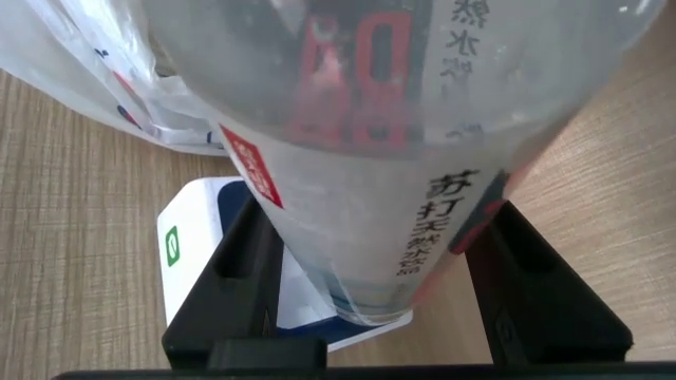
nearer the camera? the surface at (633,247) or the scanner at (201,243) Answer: The scanner at (201,243)
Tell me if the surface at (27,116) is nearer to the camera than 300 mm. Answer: Yep
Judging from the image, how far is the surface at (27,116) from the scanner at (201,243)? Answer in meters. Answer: About 0.122 m
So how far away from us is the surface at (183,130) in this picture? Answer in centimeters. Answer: About 19.6 cm
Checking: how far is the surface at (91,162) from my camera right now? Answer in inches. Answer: About 7.6 in
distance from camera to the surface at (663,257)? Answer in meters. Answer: About 0.295 m
